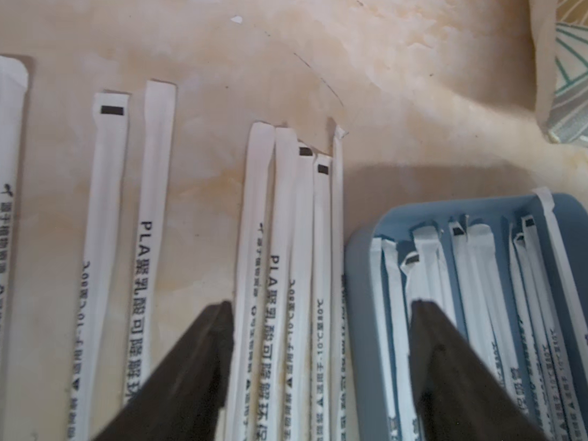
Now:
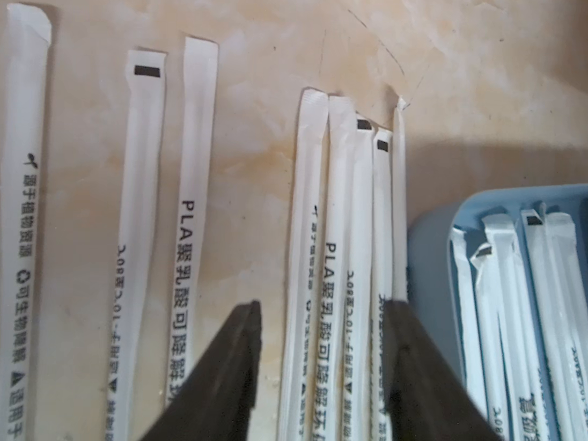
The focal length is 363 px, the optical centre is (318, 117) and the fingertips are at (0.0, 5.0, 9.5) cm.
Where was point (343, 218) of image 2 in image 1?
[286, 233]
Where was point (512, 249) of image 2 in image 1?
[437, 257]
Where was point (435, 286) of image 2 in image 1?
[364, 291]
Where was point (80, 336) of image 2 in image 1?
[46, 342]
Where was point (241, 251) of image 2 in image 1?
[193, 265]
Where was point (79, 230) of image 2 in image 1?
[48, 250]
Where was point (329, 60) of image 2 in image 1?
[275, 97]
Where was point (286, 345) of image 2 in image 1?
[233, 346]
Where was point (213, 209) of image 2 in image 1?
[169, 228]
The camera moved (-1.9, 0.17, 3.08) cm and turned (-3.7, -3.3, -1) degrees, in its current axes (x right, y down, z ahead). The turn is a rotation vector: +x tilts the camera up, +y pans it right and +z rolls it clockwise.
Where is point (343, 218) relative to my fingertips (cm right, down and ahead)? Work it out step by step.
Match in image 1: (286, 233)
Lens distortion: small
Without the rotation = (286, 233) rotated by (3.7, 3.3, 1) degrees = (306, 207)
Shift in x = 306 - 343 = -37 px
Pixels from centre = 306 - 318 = -12 px
Depth = (focal length · move right - pixels from centre · move ahead) / shift = (363 · (-1.9) - (-12) · 3.08) / (-37) = (-689.7 - (-36.96)) / (-37) = -652.74 / (-37) = 17.6 cm
Right of the camera ≈ 1.2 cm
Down from the camera ≈ 4.6 cm
From the fingertips = (right, down, depth) - fingertips = (1.2, 4.6, 17.6) - (0.0, 5.0, 9.5) = (1.2, -0.4, 8.1) cm
Between the fingers? no
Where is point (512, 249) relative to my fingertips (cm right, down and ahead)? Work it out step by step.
Match in image 1: (437, 257)
Lens distortion: small
Without the rotation = (437, 257) rotated by (3.7, 3.3, 1) degrees = (455, 235)
Shift in x = 455 - 512 = -57 px
Pixels from centre = 455 - 318 = 137 px
Depth = (focal length · move right - pixels from centre · move ahead) / shift = (363 · (-1.9) - 137 · 3.08) / (-57) = (-689.7 - 421.96) / (-57) = -1111.66 / (-57) = 19.5 cm
Right of the camera ≈ 10.4 cm
Down from the camera ≈ 6.7 cm
From the fingertips = (right, down, depth) - fingertips = (10.4, 6.7, 19.5) - (0.0, 5.0, 9.5) = (10.4, 1.7, 10.0) cm
Between the fingers? no
